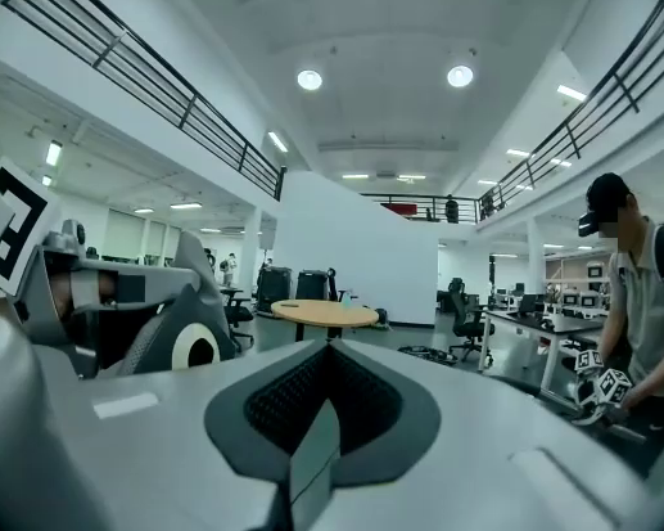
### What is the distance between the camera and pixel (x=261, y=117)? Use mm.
4131 millimetres

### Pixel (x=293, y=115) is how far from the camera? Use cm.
469.2 centimetres

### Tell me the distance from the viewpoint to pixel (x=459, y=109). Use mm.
3706 millimetres

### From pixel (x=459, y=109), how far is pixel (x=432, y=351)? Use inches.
229.8 inches

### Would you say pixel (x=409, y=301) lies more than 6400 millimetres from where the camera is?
no

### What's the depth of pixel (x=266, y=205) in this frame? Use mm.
4317 millimetres

